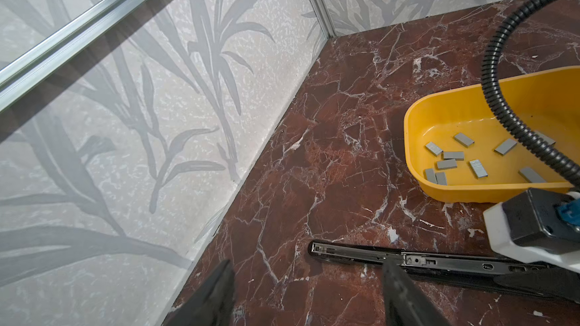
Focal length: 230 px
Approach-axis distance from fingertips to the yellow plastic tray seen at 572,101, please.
23.9 centimetres

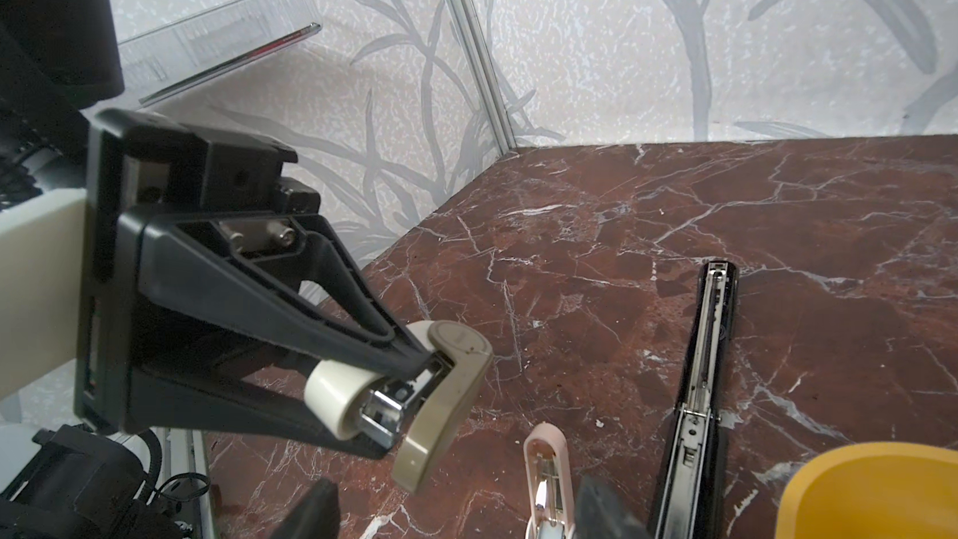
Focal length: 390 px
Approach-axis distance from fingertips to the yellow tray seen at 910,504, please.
4.4 centimetres

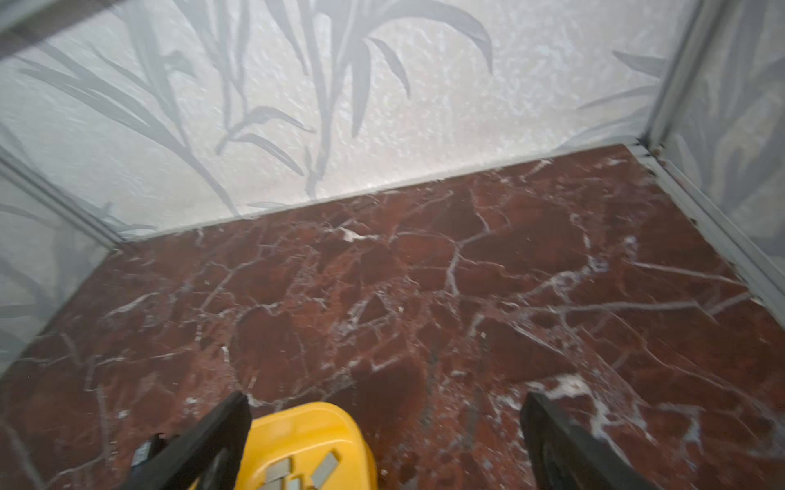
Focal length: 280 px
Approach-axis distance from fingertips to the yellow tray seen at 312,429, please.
10.4 centimetres

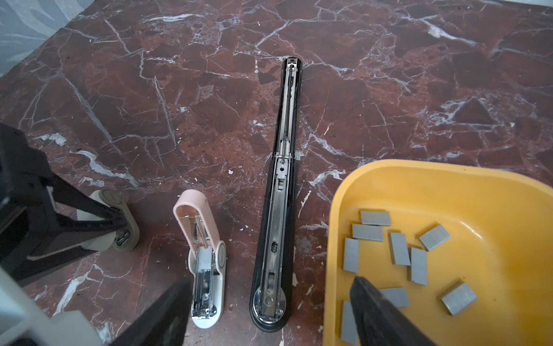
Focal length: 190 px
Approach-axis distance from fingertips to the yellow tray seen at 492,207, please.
6.6 centimetres

